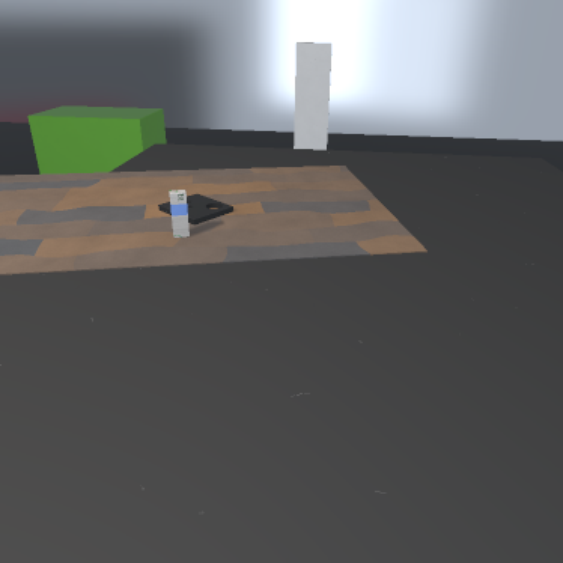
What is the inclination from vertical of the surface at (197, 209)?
89 degrees
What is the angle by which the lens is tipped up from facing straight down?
60 degrees
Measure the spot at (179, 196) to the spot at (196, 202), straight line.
12 cm
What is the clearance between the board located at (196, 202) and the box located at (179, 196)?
3 cm
